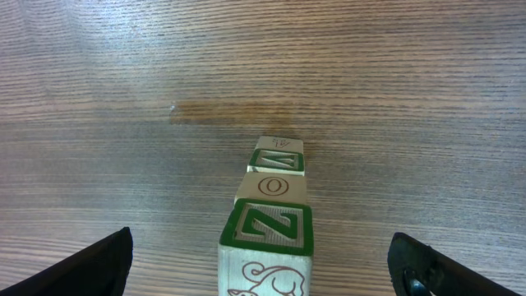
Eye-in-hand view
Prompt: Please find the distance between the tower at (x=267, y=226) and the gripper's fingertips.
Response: 8 mm in a straight line.

